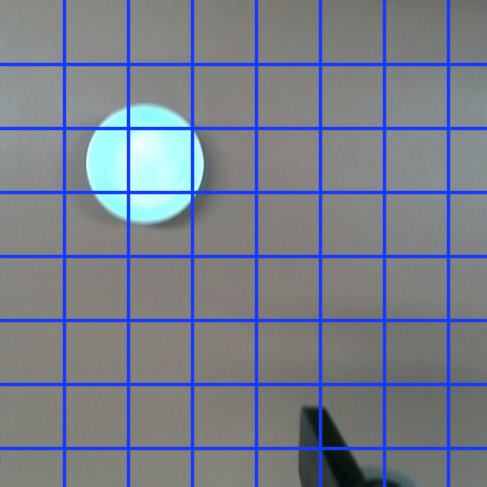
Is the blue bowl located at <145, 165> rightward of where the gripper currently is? no
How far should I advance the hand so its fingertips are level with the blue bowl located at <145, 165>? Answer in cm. 40.7
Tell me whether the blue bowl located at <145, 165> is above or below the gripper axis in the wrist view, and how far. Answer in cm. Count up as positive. 8.5
